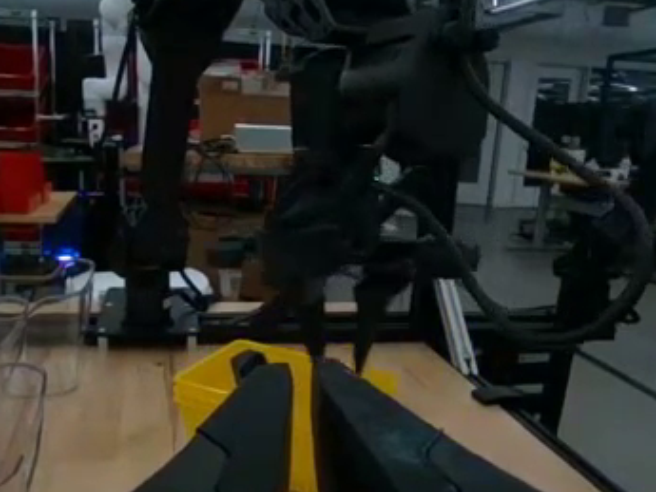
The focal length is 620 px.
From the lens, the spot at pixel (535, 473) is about 0.509 meters away.
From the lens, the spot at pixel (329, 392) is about 0.090 meters away.
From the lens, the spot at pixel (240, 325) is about 0.750 meters away.
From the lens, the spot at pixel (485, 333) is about 0.788 meters away.
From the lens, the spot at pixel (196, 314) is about 0.763 meters away.
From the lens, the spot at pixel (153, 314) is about 0.728 meters away.
